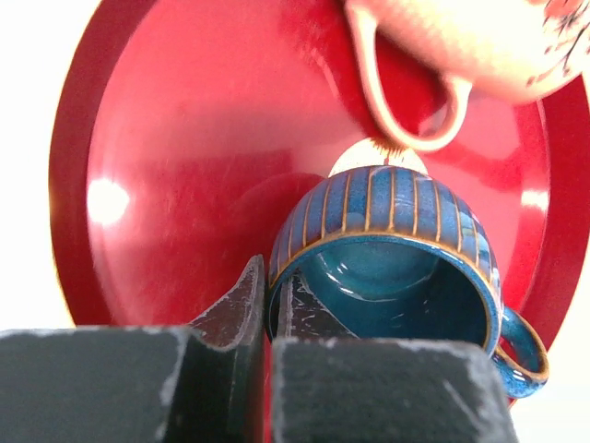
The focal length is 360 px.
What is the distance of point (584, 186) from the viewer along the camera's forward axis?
231 millimetres

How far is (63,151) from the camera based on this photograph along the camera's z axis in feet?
0.41

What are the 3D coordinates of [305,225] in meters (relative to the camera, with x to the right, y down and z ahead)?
(0.004, 0.001, 0.118)

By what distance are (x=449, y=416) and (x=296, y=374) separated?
1.3 centimetres

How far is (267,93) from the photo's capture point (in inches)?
6.54

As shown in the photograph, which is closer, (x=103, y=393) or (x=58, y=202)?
(x=103, y=393)

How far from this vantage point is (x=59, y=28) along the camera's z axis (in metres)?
0.14

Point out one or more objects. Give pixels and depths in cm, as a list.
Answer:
- dark blue cup (396, 203): 10.8 cm
- terracotta-pink cup (461, 37): 14.7 cm
- red plate (185, 166): 15.6 cm

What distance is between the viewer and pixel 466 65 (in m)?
0.16

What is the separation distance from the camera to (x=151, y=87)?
148 millimetres

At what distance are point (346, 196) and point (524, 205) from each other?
0.599ft

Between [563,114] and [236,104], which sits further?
[563,114]

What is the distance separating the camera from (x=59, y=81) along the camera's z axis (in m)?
0.14

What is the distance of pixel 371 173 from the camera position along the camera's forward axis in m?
0.12

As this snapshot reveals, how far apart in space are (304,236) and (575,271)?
218 millimetres

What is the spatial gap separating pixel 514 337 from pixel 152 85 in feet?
0.57

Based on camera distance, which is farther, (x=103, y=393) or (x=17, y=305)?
(x=17, y=305)

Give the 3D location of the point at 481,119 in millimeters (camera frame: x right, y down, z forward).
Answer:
(113, -63, 215)
